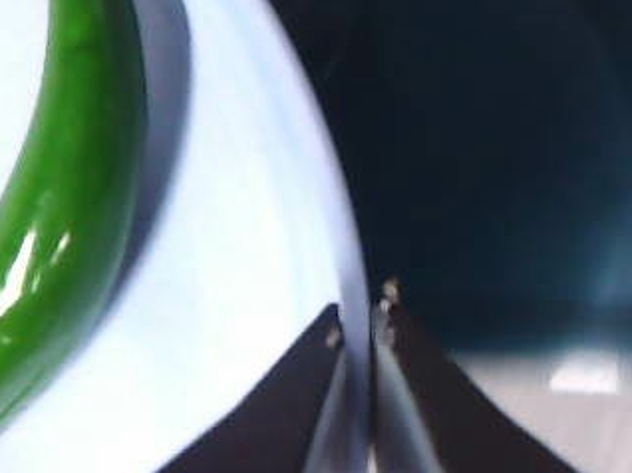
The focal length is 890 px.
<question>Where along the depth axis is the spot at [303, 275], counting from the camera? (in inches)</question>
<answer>5.7 in</answer>
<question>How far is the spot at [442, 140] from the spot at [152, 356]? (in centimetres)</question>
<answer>8.5 cm</answer>
